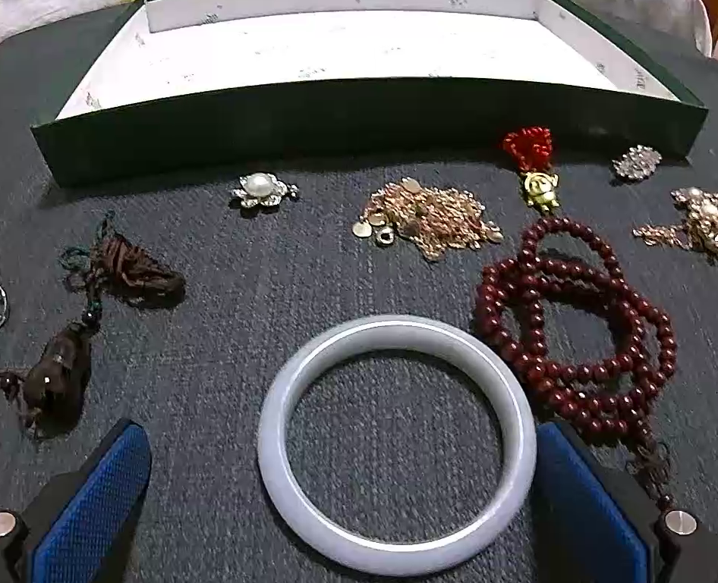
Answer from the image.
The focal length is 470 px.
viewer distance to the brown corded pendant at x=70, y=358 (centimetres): 11.5
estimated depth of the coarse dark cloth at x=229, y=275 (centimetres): 14.8
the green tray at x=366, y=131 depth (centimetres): 18.1
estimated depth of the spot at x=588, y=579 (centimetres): 9.0
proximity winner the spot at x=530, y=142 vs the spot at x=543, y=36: spot at x=530, y=142
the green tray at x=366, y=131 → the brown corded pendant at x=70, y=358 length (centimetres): 13.7
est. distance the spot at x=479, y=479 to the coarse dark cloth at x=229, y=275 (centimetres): 9.8
